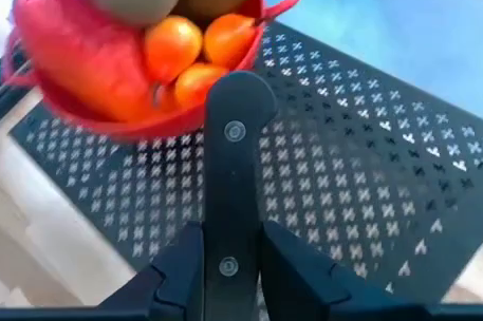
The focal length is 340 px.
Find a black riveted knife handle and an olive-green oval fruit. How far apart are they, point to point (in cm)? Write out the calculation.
Black riveted knife handle: pixel (241, 98), depth ~ 9.4 cm
Olive-green oval fruit: pixel (140, 3), depth ~ 17.7 cm
Offset in the image plane ~ 8.1 cm
Depth offset = 17.7 - 9.4 = 8.3 cm
Total distance = sqrt(offset in the image plane**2 + depth offset**2) = sqrt(8.1**2 + 8.3**2) = 11.6 cm
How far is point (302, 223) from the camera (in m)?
0.207
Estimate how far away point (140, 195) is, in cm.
24.0
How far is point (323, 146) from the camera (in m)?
0.225
